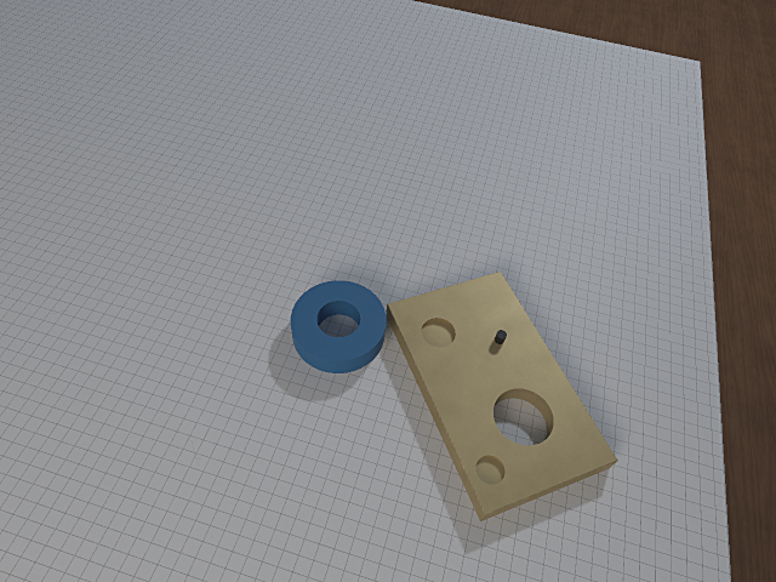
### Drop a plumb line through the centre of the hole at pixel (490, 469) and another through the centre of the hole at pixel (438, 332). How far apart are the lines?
10.5 centimetres

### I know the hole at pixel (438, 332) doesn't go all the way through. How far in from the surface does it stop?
0.4 centimetres

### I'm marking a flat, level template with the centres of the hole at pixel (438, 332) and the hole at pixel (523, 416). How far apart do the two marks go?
8.4 centimetres

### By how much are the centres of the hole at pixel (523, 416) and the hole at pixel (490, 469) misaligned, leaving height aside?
4.6 centimetres

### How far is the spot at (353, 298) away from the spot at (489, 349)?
10.7 centimetres

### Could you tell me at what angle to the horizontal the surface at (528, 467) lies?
0 deg

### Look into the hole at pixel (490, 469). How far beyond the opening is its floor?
0.3 centimetres

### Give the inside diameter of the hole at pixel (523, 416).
4.1 centimetres

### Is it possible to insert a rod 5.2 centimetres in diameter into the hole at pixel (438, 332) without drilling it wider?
No

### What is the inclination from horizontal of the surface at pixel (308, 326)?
0 deg

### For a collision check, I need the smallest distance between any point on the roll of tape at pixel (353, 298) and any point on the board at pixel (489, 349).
0.4 centimetres

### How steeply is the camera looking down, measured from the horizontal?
54 deg

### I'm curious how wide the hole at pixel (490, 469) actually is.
1.9 centimetres

